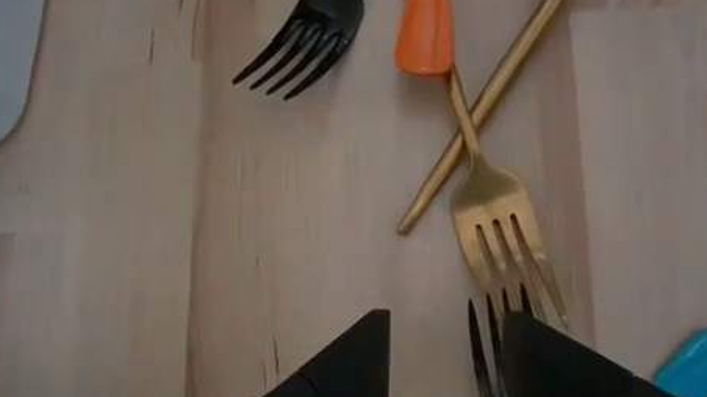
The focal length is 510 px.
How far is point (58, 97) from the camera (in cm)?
19.2
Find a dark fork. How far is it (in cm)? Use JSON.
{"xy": [316, 35], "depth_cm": 18.7}
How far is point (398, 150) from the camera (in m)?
0.182
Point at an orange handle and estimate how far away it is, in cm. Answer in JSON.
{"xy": [424, 52], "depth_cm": 16.9}
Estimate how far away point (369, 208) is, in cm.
17.9
